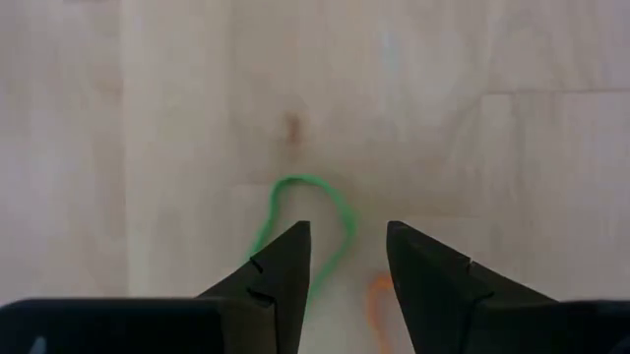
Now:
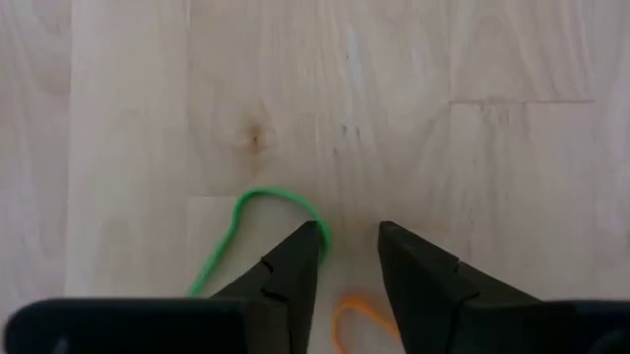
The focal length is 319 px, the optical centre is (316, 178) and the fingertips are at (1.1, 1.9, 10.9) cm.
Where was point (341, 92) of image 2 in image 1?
[374, 87]
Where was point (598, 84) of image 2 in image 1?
out of view
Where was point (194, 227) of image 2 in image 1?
[238, 212]
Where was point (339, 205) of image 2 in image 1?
[371, 190]
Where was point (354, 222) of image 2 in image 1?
[385, 207]
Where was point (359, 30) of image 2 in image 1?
[393, 28]
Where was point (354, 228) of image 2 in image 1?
[384, 213]
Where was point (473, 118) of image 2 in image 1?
[504, 108]
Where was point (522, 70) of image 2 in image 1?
[554, 61]
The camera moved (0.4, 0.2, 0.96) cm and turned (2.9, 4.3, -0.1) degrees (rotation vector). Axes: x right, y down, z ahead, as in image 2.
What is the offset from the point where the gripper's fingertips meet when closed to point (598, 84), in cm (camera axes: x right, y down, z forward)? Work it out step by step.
Match in image 1: out of view, so can't triangulate
Depth by eye ≈ 10.5 cm
Right of the camera = (x - centre x) × depth / focal length = (598 - 316) × 10.5 / 319 = 9.3 cm
Down from the camera = (y - centre y) × depth / focal length = (84 - 178) × 10.5 / 319 = -3.1 cm
Offset = (right, down, depth) - fingertips = (9.3, -3.1, 10.5) - (1.1, 1.9, 10.9) = (8.2, -5.0, -0.4) cm
Would the fingertips close on that exact spot? no
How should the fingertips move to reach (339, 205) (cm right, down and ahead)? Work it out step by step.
Match in image 1: (371, 190)
Lens distortion: small
Without the rotation = (371, 190) rotated by (-2.9, -4.3, 0.1) degrees = (347, 206)
Parallax in x = 347 - 339 = 8 px, too small to triangulate
Depth by eye ≈ 11.3 cm
Right of the camera = (x - centre x) × depth / focal length = (339 - 316) × 11.3 / 319 = 0.8 cm
Down from the camera = (y - centre y) × depth / focal length = (205 - 178) × 11.3 / 319 = 1.0 cm
Offset = (right, down, depth) - fingertips = (0.8, 1.0, 11.3) - (1.1, 1.9, 10.9) = (-0.3, -0.9, 0.4) cm
Would the fingertips close on that exact spot? maybe
